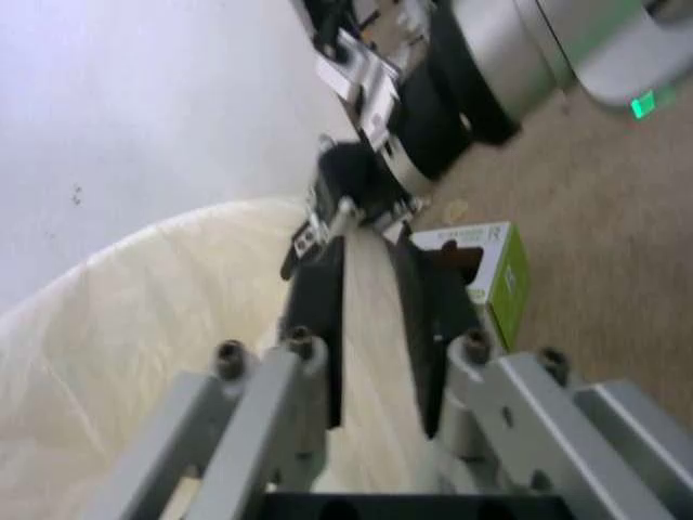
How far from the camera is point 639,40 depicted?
14.1 centimetres

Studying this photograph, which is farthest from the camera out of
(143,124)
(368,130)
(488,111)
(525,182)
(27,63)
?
(525,182)

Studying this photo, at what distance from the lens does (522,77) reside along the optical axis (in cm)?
16.5

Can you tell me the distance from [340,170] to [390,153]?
31 millimetres

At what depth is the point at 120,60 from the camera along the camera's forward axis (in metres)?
0.436

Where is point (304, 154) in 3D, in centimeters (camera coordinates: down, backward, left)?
(-15.0, -64.9, 7.2)

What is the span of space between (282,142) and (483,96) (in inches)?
19.00

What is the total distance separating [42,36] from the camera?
38.3 cm

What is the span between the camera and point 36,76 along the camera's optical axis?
0.375 metres

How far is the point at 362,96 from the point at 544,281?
509 millimetres

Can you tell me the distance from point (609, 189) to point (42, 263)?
827mm

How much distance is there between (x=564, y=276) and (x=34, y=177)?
2.373 feet

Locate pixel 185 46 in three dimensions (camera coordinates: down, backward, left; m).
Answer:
(-0.233, -0.500, 0.226)

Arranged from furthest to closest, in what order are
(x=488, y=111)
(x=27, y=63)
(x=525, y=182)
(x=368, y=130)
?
(x=525, y=182) → (x=27, y=63) → (x=368, y=130) → (x=488, y=111)

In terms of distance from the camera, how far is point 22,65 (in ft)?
1.208

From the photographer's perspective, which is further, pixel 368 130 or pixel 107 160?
pixel 107 160

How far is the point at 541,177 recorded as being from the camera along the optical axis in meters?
0.741

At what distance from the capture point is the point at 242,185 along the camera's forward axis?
0.546 meters

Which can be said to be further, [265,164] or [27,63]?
[265,164]

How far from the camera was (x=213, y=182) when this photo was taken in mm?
511

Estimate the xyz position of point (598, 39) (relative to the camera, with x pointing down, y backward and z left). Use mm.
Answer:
(-70, -147, -107)

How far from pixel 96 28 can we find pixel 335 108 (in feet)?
1.368

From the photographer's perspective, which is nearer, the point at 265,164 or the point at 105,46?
the point at 105,46
